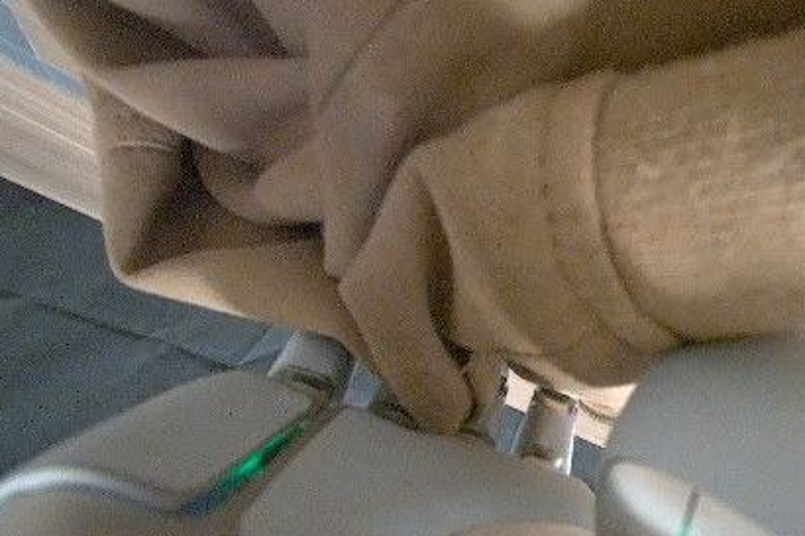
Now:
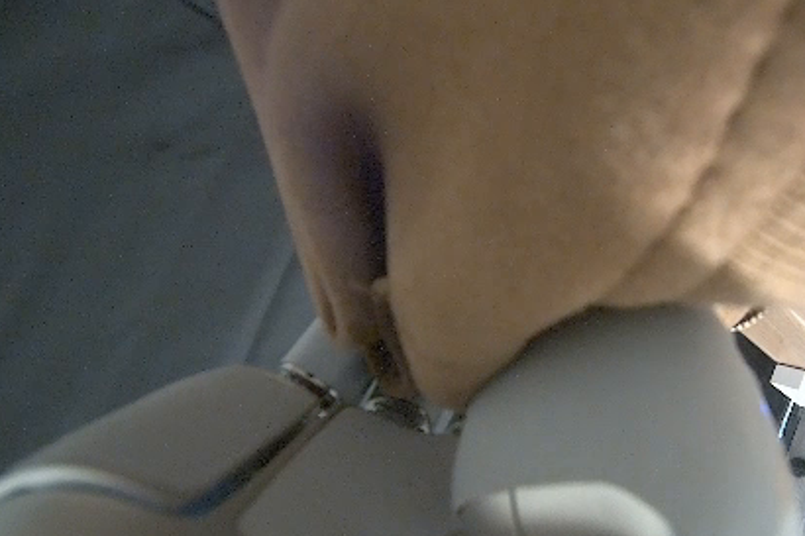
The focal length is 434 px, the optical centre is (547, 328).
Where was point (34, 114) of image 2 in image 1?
out of view
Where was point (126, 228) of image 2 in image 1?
out of view
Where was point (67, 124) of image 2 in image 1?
out of view
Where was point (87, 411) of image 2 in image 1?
out of view
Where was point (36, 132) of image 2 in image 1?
out of view
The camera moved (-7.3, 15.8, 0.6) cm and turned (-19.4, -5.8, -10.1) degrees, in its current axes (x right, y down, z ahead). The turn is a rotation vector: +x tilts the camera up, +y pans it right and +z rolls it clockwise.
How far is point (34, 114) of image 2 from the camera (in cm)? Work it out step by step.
In image 1: out of view, so can't triangulate
Depth ≈ 48.1 cm
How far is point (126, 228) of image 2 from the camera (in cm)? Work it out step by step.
In image 1: out of view, so can't triangulate
Depth ≈ 53.5 cm
